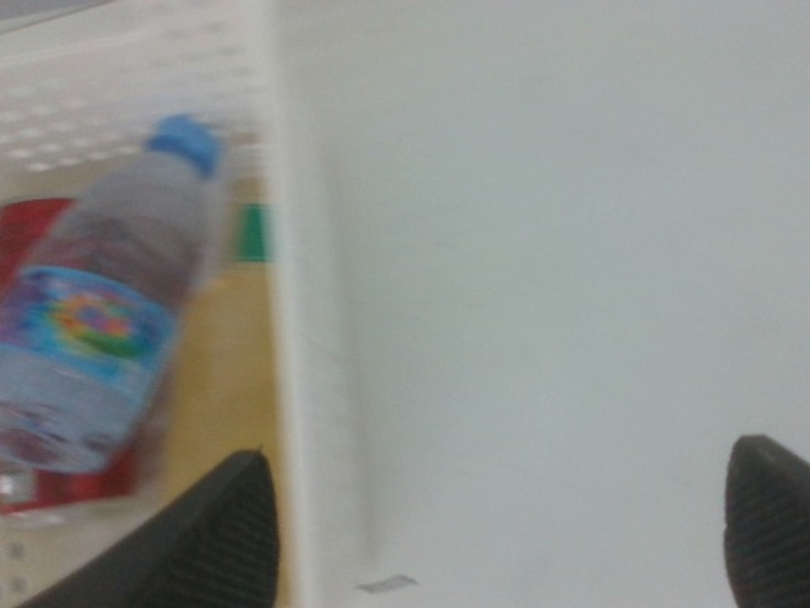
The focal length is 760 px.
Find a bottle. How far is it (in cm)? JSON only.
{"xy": [58, 377], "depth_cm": 28.3}
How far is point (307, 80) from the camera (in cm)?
41.8
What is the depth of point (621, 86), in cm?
40.4
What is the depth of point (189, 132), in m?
0.352
